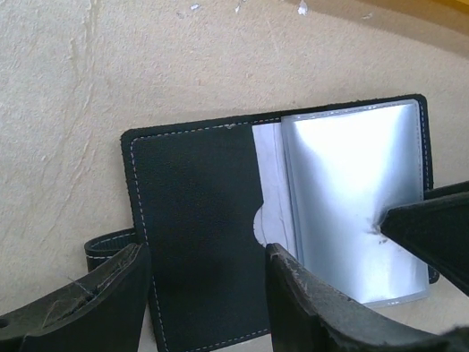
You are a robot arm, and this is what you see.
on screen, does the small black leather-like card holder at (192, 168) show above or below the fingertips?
Above.

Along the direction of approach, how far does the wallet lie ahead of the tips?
1.8 in.

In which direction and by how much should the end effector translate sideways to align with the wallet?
1.5 in right.

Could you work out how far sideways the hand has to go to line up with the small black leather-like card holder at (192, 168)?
0.3 in left.

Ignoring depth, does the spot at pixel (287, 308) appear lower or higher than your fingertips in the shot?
Lower.

